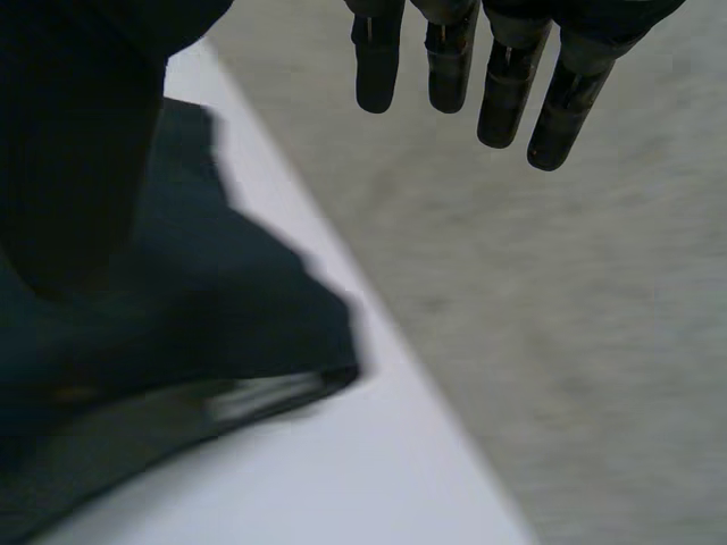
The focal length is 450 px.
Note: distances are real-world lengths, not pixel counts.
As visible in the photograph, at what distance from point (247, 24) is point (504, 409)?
70.0 cm

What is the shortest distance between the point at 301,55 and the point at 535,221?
42.4cm

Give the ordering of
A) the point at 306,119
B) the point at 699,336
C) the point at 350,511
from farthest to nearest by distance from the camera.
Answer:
1. the point at 306,119
2. the point at 699,336
3. the point at 350,511

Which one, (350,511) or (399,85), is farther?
(399,85)

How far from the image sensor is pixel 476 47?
1.899 feet

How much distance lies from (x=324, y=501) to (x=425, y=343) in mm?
318

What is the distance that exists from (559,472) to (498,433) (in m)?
0.087

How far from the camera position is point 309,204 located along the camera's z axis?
27.06 inches

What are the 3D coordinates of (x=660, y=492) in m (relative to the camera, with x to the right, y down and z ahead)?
(0.357, 0.265, 0.526)

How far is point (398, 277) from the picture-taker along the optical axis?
25.12 inches

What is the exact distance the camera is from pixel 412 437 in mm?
519

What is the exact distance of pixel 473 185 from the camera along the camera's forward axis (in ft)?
1.937

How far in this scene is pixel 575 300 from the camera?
55.0cm

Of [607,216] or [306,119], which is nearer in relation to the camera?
[607,216]

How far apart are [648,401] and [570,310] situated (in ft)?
0.443

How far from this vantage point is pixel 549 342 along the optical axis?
565mm

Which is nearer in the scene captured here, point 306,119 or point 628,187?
point 628,187

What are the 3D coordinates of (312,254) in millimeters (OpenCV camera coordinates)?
(-62, -19, 599)

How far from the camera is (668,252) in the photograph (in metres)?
0.508

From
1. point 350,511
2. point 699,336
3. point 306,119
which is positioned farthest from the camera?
point 306,119

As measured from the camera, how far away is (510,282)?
0.579 meters

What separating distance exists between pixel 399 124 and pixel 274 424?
441 millimetres

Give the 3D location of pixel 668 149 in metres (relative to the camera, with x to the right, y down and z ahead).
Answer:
(0.350, -0.136, 0.502)
